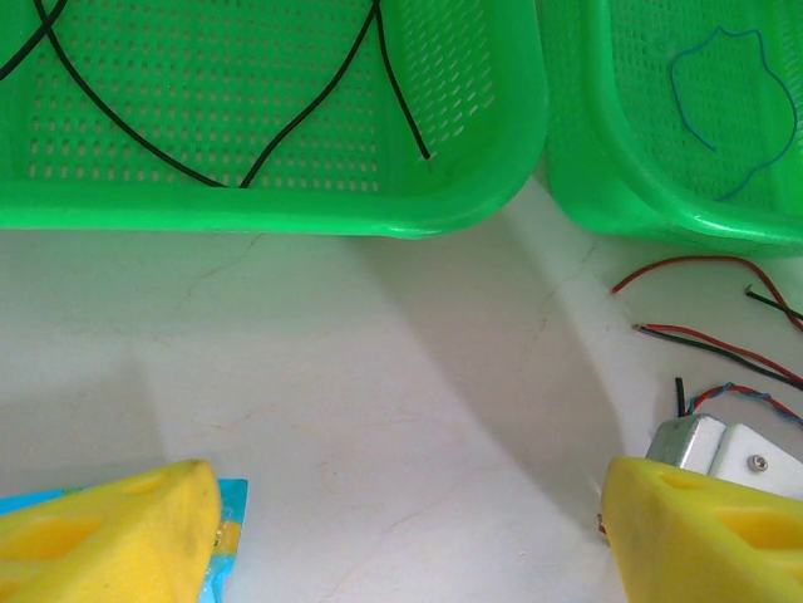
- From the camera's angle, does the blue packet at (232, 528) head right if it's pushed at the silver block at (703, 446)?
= yes
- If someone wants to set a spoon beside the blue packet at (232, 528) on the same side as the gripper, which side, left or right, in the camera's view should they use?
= right
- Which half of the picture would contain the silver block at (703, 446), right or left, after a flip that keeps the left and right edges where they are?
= right
